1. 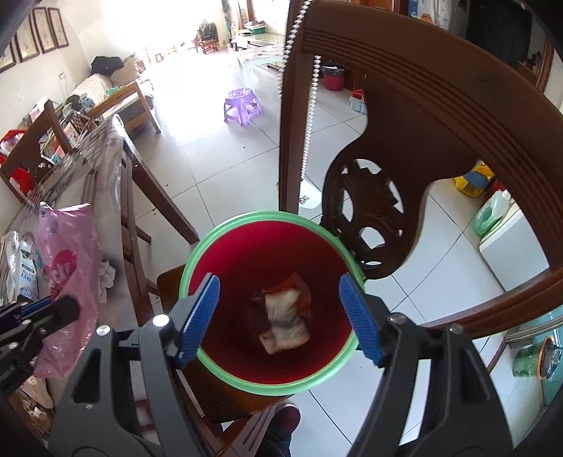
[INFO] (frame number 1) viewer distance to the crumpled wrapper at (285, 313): 338 mm
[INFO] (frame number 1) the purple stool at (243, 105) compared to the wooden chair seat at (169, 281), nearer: the wooden chair seat
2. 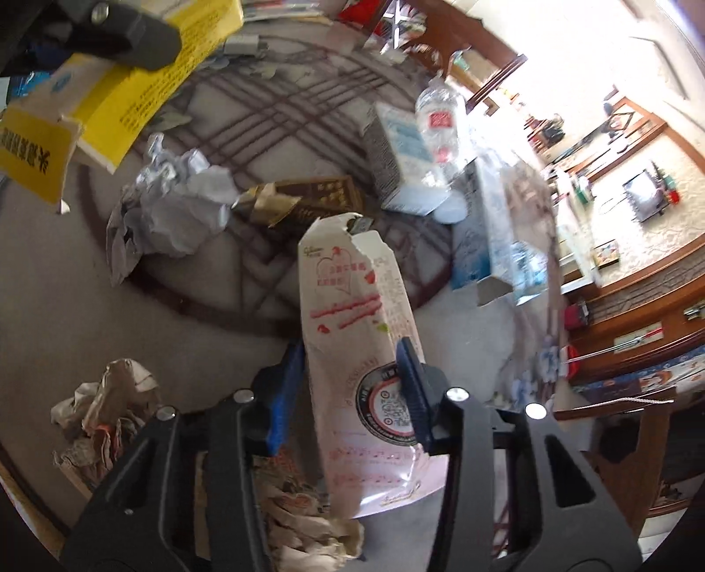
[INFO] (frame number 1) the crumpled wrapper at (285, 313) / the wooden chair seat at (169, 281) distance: 330 mm
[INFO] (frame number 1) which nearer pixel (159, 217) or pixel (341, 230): pixel (341, 230)
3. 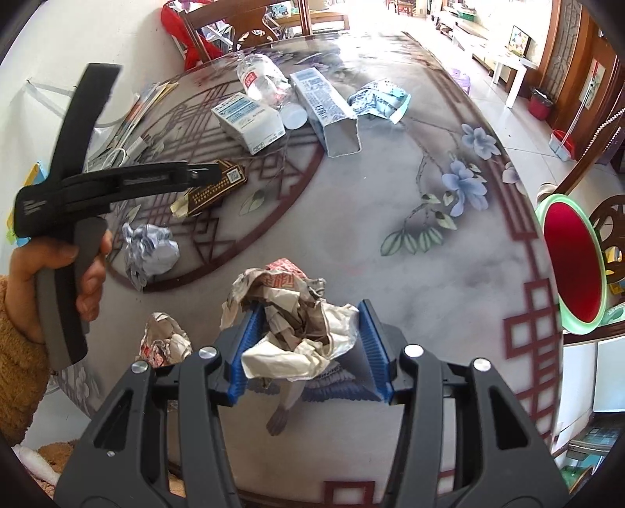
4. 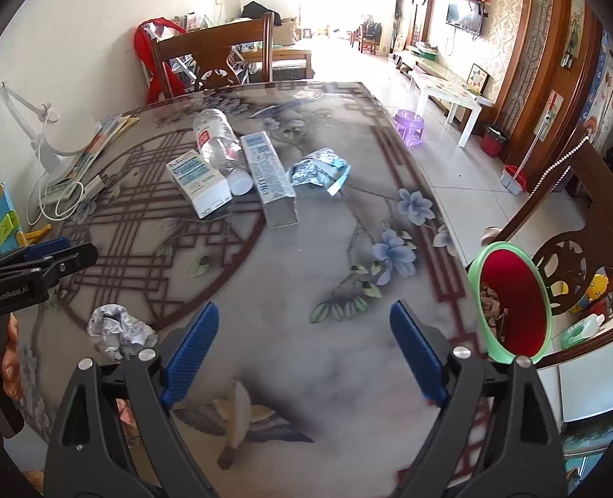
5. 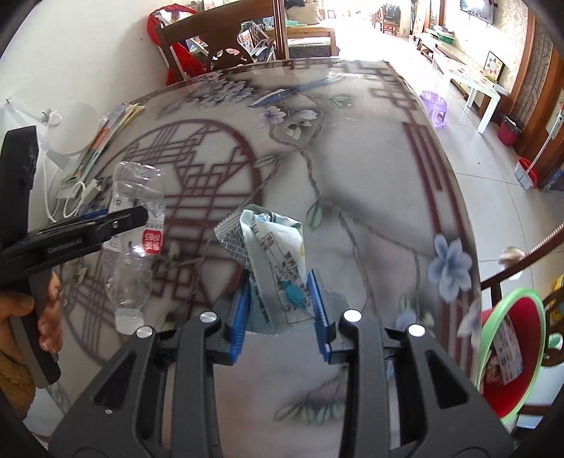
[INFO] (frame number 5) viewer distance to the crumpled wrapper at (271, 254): 96 mm
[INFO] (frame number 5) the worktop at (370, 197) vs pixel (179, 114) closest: the worktop at (370, 197)
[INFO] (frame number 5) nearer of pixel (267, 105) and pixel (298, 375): pixel (298, 375)
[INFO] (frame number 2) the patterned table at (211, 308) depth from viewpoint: 138 mm
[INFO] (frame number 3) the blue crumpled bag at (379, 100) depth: 232 mm
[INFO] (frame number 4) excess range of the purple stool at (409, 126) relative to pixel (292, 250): 1198 mm
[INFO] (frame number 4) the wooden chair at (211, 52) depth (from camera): 538 mm
